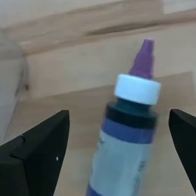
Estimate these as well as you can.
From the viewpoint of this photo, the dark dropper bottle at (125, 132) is 10 cm away.
